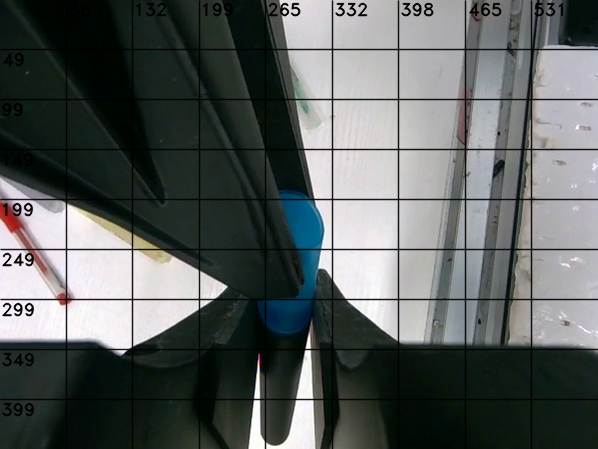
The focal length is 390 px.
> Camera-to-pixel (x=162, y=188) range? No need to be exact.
77 millimeters
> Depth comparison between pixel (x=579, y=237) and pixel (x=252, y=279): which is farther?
Pixel (x=579, y=237)
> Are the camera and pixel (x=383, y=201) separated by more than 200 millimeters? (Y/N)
Y
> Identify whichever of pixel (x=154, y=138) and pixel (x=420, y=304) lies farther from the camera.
Pixel (x=420, y=304)
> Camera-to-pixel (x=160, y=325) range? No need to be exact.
307 millimeters
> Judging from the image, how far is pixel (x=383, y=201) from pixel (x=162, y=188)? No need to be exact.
232 millimeters
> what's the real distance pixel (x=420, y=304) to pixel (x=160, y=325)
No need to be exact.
199 millimeters
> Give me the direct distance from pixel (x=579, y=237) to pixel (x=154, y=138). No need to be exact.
290 millimeters
